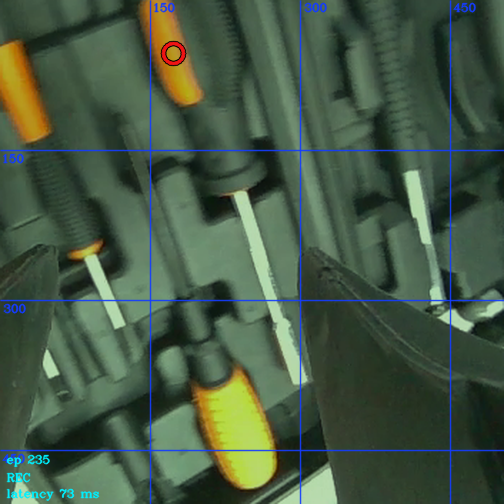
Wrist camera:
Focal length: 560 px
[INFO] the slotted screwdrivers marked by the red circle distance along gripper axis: 3 inches
